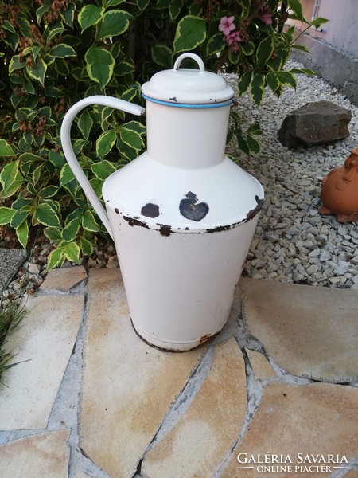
[request] What depth would a depth sensor at the camera report for the curved jug handle seen at (71, 154)?
[reply] Its depth is about 827 millimeters.
[request] What's the camera's distance to the spot at pixel (213, 345)?
[reply] Roughly 962 millimeters.
[request] Quick check: how far is the white enamel jug seen at (178, 209) from the enamel jug lid seen at (188, 86)?
[reply] It comes to 163 millimeters.
[request] From the camera, how far is the jug spout neck?
[reply] 761 millimeters, roughly.
[request] Would you say the enamel jug lid or the variegated green leaf seen at (189, 33) is farther from the camera?
[reply] It's the variegated green leaf.
[request] Estimate depth: the white enamel jug.
[reply] It's roughly 764 millimeters from the lens.
[request] Which one's further back, the spot at pixel (29, 373) or the spot at pixel (148, 217)?
[reply] The spot at pixel (29, 373), I'd say.
